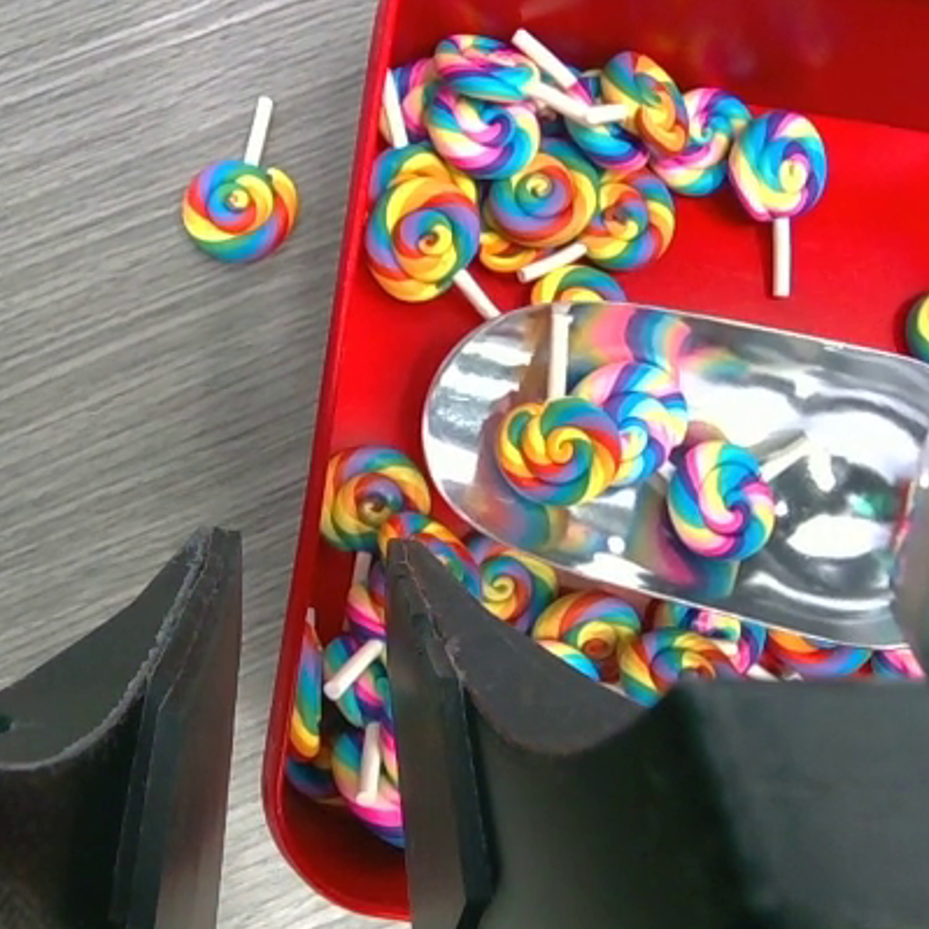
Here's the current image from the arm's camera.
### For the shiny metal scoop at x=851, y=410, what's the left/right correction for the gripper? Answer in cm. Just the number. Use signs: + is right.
11.5

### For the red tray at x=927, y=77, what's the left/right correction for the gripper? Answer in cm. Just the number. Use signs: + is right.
13.7

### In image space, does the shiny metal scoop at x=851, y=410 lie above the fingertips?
yes

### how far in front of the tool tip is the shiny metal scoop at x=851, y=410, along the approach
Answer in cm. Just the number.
4.7

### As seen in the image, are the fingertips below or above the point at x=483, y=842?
above

